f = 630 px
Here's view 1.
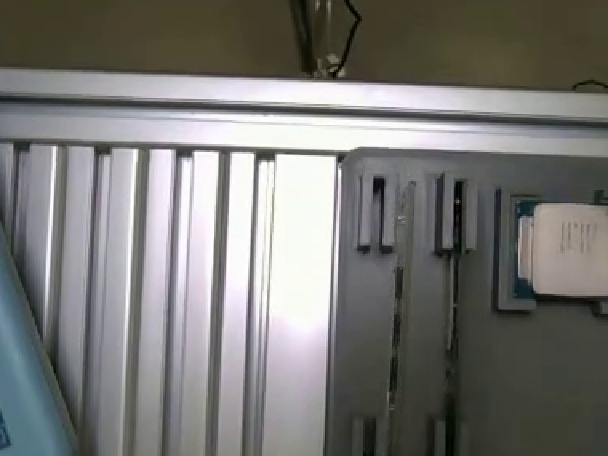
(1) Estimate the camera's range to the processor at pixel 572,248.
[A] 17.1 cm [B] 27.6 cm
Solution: [B]
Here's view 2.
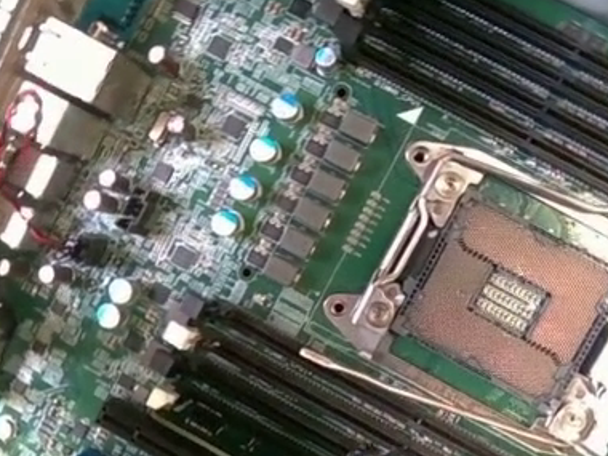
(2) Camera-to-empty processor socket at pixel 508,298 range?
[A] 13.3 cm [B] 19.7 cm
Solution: [B]
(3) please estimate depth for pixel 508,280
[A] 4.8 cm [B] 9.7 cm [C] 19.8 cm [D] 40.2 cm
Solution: [C]
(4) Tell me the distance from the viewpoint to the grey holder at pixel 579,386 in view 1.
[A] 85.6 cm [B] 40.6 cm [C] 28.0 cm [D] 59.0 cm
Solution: [C]
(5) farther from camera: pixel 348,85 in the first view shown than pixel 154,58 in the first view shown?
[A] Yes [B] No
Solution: [B]
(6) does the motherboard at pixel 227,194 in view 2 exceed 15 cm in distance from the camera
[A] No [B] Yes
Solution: [B]
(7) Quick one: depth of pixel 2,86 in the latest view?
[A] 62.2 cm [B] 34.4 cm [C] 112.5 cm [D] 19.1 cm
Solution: [D]
